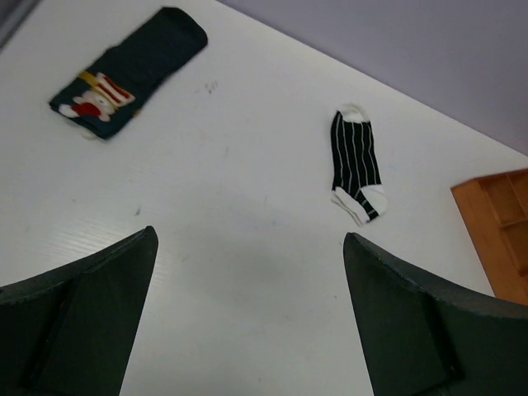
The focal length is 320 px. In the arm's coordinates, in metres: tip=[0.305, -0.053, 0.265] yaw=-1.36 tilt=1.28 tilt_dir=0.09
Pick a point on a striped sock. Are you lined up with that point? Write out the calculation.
Striped sock: pixel (358, 191)
Spot straight below the gripper: (176, 291)
Error right in the picture ≈ 0.255 m
Error up in the picture ≈ 0.160 m
Picture right, in the arm's axes = (cos(yaw), sin(yaw)) = (cos(-1.36), sin(-1.36)) = (0.209, -0.978)
Picture up, in the arm's axes = (-sin(yaw), cos(yaw)) = (0.978, 0.209)
Move = error right × picture right + error up × picture up = 0.255 × (0.209, -0.978) + 0.160 × (0.978, 0.209) = (0.210, -0.216) m
Goal = tip + move = (0.305, -0.053) + (0.210, -0.216) = (0.515, -0.269) m
Distance to move = √(0.210² + (-0.216)²) = 0.301 m
Lined up (within 0.02 m)? 0.301 ≥ 0.02, so no
